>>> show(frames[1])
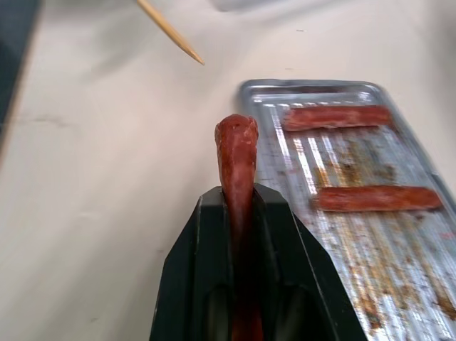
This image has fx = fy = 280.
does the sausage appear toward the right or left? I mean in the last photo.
right

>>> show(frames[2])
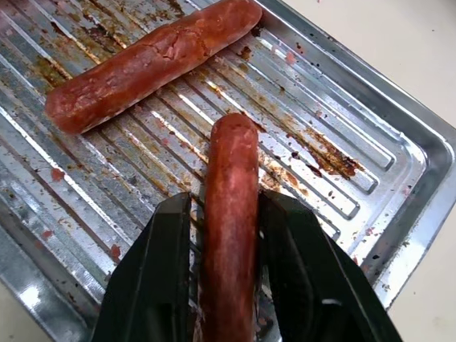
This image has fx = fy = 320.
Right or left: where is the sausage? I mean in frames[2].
left

